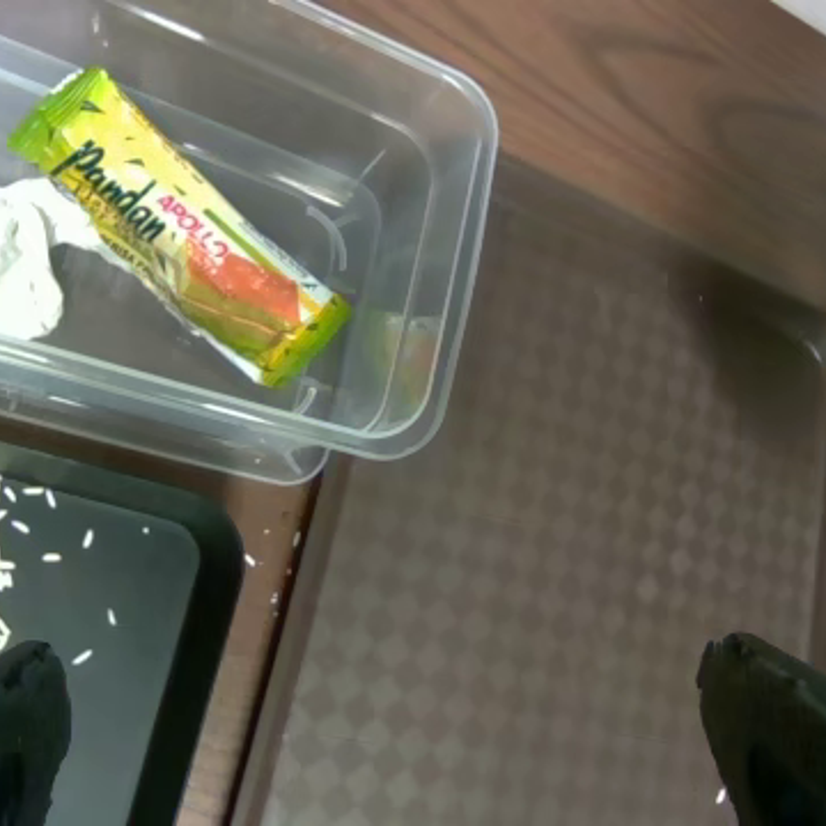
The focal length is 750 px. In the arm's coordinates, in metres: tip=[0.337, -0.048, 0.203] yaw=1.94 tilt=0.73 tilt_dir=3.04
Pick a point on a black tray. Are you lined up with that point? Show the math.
Black tray: pixel (157, 572)
Where the gripper would land if it went straight down: (170, 591)
Gap right in the image ≈ -0.006 m
Gap up in the image ≈ 0.007 m
Image right, in the arm's axes = (cos(yaw), sin(yaw)) = (cos(1.94), sin(1.94)) = (-0.361, 0.933)
Image up, in the arm's axes = (-sin(yaw), cos(yaw)) = (-0.933, -0.361)
Move = gap right * image right + gap up * image up = -0.006 * (-0.361, 0.933) + 0.007 * (-0.933, -0.361) = (-0.004, -0.008) m
Goal = tip + move = (0.337, -0.048) + (-0.004, -0.008) = (0.333, -0.056) m
Length of the move = sqrt((-0.004)^2 + (-0.008)^2) = 0.009 m
Lined up (within 0.02 m)? 0.009 < 0.02, so yes
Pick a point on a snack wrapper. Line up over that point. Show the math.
Snack wrapper: pixel (228, 283)
Where the gripper would land if it went straight down: (170, 591)
Gap right in the image ≈ 0.013 m
Gap up in the image ≈ 0.120 m
Image right, in the arm's axes = (cos(yaw), sin(yaw)) = (cos(1.94), sin(1.94)) = (-0.361, 0.933)
Image up, in the arm's axes = (-sin(yaw), cos(yaw)) = (-0.933, -0.361)
Move = gap right * image right + gap up * image up = 0.013 * (-0.361, 0.933) + 0.120 * (-0.933, -0.361) = (-0.117, -0.031) m
Goal = tip + move = (0.337, -0.048) + (-0.117, -0.031) = (0.220, -0.079) m
Length of the move = sqrt((-0.117)^2 + (-0.031)^2) = 0.121 m
Already lined up (within 0.02 m)? 0.121 >= 0.02, so no
